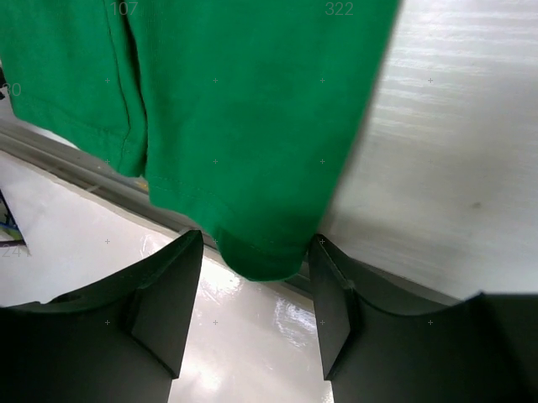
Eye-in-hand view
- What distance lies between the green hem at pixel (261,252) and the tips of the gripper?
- 0.6 centimetres
